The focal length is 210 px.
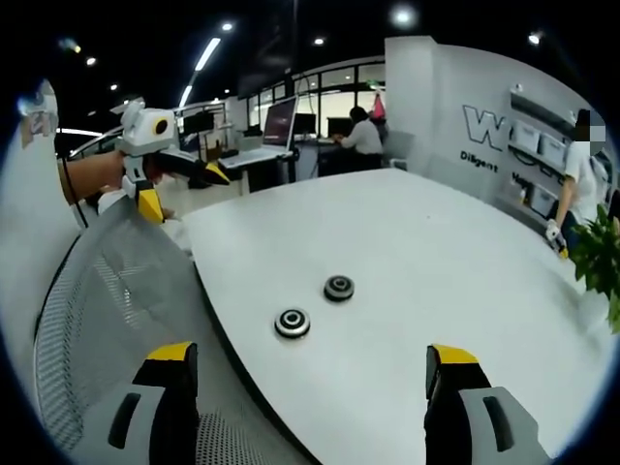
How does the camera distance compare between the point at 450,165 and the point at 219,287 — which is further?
the point at 450,165

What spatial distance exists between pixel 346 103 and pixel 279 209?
3.63 metres

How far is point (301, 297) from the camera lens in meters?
0.29

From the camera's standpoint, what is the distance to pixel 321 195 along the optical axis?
65.3 centimetres

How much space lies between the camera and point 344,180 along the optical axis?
0.82 m

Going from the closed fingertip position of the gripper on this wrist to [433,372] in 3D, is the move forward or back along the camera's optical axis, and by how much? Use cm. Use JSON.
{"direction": "back", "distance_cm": 5.1}

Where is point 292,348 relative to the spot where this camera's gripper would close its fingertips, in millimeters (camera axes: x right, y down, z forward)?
(-29, 60, 96)

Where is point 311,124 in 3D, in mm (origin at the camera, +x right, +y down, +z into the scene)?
(-17, -1655, 2456)

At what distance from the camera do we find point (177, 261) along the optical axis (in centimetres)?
31.4

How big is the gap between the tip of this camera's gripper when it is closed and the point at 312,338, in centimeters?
12.1

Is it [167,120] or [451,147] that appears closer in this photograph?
[167,120]

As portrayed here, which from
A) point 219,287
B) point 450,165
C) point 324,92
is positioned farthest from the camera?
point 324,92

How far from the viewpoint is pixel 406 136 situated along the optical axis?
1.98m

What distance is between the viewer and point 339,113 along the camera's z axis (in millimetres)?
3262

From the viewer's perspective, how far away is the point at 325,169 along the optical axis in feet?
7.41

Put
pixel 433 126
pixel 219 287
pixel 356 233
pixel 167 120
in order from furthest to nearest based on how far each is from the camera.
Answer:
pixel 433 126
pixel 356 233
pixel 219 287
pixel 167 120

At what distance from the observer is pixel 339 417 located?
0.493 feet

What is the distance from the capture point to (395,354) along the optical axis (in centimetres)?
21.1

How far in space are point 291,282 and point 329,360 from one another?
0.471 feet

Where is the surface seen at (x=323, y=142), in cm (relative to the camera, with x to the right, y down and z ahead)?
(12.2, -121.4, 221.0)

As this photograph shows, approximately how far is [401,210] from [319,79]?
13.561 ft

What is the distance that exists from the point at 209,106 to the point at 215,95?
29.6cm

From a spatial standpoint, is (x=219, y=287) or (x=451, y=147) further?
(x=451, y=147)

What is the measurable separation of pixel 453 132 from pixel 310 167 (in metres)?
1.77

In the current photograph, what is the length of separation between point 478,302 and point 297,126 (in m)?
2.71

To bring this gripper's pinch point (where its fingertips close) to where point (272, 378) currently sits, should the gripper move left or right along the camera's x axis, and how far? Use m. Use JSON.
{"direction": "left", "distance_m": 0.048}

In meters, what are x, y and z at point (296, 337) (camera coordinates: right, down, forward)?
(-0.019, 0.109, 0.226)
